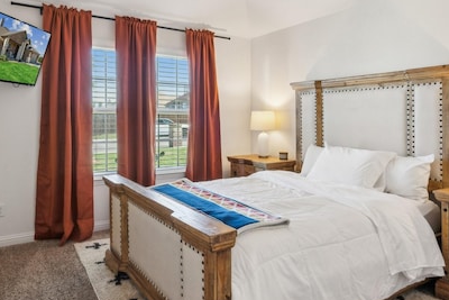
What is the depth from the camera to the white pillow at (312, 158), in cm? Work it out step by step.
Edge pixels: (318, 146), (301, 174)
True size parallel to the image plane: about 37.4 cm
Apparent size = sqrt((318 - 301)^2 + (174 - 146)^2) = 33 px
Focal length: about 330 px
Depth = focal length * true size / apparent size = 330 * 37.4 / 33 = 374.0 cm
